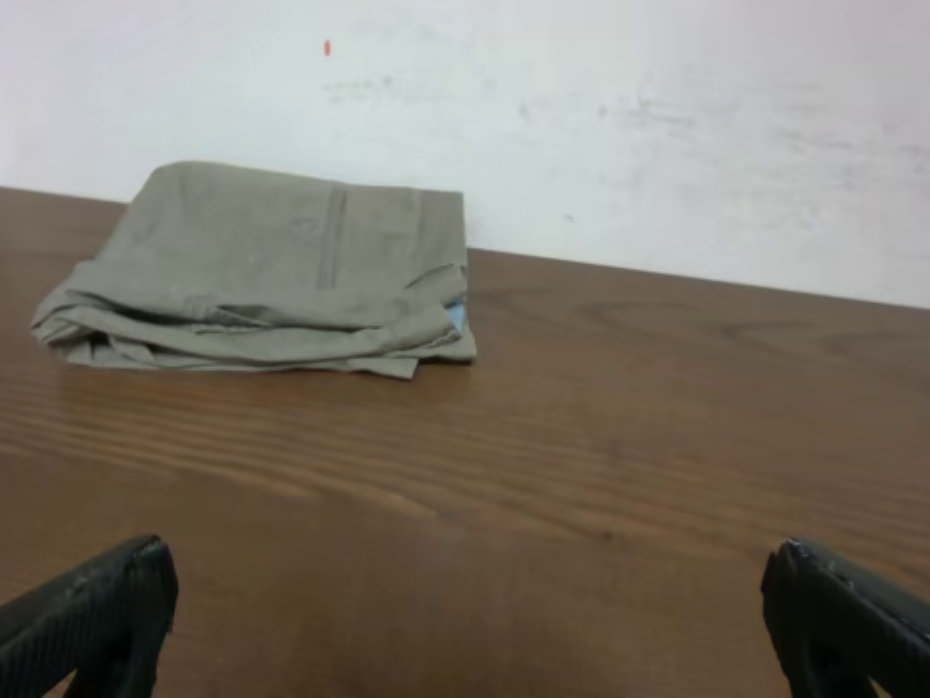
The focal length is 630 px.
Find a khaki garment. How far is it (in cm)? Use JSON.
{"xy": [262, 270], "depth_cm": 48.1}
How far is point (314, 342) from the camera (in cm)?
42.5
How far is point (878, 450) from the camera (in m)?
0.407
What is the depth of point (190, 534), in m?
0.299
